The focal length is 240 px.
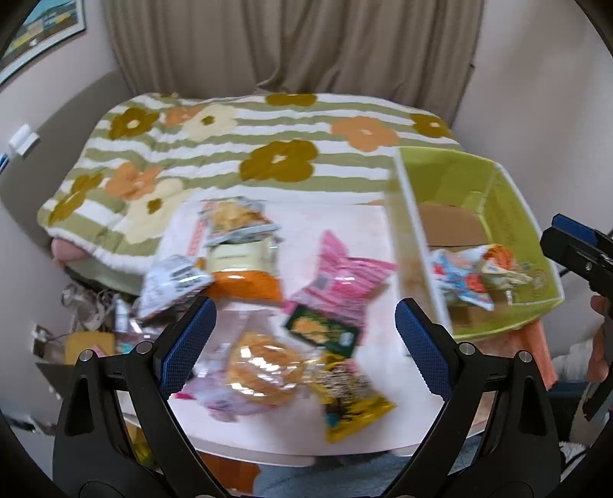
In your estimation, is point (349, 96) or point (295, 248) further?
point (349, 96)

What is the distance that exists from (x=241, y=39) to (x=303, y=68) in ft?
1.335

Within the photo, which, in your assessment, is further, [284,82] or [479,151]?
[284,82]

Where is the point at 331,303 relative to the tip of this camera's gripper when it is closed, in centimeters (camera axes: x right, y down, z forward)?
(3.1, 5.1, 15.3)

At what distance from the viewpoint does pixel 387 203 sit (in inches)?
15.91

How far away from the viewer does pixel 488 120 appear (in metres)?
0.840

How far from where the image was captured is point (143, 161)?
0.789 m

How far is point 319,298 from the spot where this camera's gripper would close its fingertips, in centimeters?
16.3

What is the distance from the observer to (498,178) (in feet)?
1.122

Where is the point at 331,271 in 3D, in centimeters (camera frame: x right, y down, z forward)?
(3.1, 4.5, 28.9)

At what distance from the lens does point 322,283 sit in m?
0.286

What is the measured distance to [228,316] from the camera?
0.941ft

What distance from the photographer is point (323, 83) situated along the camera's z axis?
1.208 m

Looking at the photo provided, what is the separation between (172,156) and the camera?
2.694ft

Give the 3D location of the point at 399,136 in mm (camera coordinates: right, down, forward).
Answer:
(399, -428, 906)

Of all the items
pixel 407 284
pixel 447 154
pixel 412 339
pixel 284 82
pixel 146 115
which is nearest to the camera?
pixel 412 339

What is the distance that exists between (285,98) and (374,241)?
1.005 m

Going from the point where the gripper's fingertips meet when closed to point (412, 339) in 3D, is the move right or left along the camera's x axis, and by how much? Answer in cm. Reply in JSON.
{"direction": "right", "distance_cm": 4.7}

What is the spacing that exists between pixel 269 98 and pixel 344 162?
0.618 m

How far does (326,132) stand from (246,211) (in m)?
0.696

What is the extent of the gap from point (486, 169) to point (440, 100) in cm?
112.4

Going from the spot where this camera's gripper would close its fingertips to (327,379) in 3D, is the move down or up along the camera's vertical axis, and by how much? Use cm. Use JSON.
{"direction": "down", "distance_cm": 13.3}

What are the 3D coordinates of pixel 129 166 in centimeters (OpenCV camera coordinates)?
(-72.3, -27.7, 72.9)

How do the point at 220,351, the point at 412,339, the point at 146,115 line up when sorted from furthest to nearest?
the point at 146,115 → the point at 220,351 → the point at 412,339

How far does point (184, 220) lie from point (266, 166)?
0.425 m

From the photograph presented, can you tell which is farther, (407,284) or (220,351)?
(407,284)

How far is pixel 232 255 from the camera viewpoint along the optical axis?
11.97 inches
